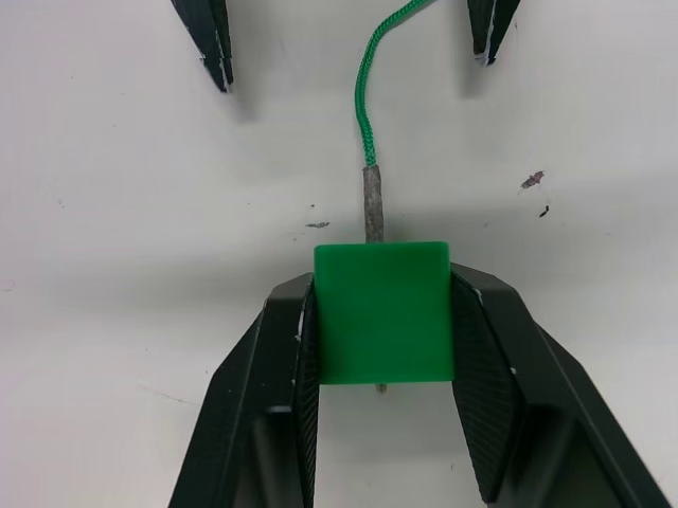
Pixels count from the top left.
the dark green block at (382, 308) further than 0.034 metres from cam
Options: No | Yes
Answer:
Yes
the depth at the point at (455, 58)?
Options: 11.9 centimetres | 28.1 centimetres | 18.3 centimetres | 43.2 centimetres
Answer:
11.9 centimetres
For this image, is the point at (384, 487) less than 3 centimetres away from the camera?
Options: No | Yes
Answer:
No
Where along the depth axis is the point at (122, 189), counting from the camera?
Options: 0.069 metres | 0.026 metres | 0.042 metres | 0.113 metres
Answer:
0.113 metres
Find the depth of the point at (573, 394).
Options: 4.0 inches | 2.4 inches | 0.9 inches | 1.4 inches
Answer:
2.4 inches
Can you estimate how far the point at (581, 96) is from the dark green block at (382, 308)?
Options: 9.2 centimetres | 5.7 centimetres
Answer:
9.2 centimetres
